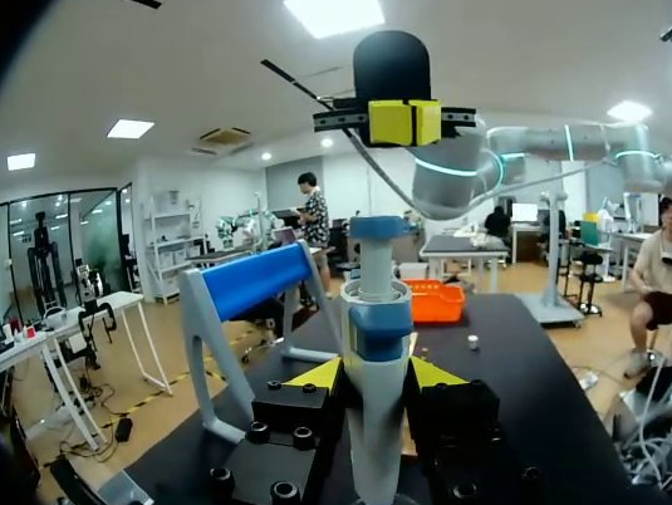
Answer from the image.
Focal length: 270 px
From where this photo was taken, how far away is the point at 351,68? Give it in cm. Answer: 232.5 centimeters
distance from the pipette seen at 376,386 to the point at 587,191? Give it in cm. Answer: 678.8 centimeters
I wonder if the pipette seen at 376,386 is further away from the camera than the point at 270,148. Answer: no
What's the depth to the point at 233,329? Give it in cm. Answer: 268.6 centimeters
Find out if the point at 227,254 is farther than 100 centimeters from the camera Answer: yes
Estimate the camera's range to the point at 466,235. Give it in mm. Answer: 2718 millimeters
